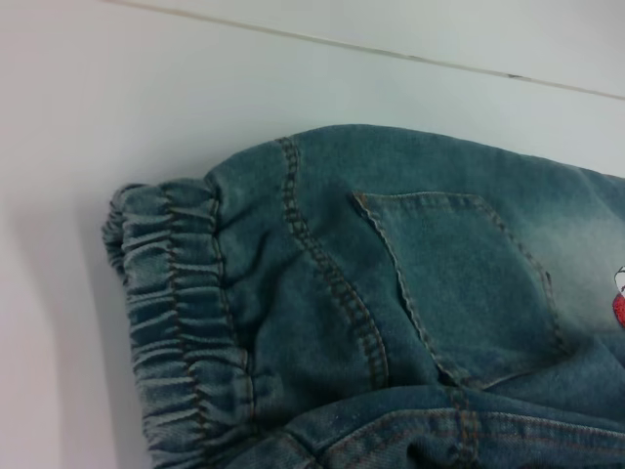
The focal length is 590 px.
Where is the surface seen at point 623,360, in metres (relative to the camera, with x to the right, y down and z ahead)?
(0.166, 0.064, 0.314)

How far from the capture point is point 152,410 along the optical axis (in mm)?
213

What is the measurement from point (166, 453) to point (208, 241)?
83 mm

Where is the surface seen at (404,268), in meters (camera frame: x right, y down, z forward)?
(0.051, 0.016, 0.305)

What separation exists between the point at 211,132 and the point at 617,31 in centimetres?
56.7

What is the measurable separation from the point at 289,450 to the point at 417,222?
0.526ft

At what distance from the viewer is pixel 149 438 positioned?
20.8cm

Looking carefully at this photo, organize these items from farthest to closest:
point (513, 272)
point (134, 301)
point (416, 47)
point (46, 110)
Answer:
point (416, 47), point (513, 272), point (46, 110), point (134, 301)

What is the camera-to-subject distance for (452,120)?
41.0 centimetres

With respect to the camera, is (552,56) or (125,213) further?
(552,56)

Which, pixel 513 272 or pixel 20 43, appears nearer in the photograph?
pixel 20 43

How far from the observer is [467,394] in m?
0.27

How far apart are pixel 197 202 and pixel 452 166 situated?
0.606ft

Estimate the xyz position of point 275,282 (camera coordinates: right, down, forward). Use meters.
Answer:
(-0.013, 0.020, 0.261)

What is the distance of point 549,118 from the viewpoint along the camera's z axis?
1.576 feet

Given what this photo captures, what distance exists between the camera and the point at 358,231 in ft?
0.98

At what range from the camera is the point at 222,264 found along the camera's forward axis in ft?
0.81

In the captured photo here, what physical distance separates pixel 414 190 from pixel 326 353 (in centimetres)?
12.9

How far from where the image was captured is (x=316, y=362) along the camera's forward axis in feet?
0.82

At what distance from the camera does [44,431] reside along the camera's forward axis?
0.20m

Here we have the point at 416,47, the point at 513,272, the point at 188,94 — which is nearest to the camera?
the point at 188,94

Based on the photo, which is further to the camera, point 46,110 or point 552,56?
point 552,56

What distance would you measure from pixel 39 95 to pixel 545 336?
286 mm
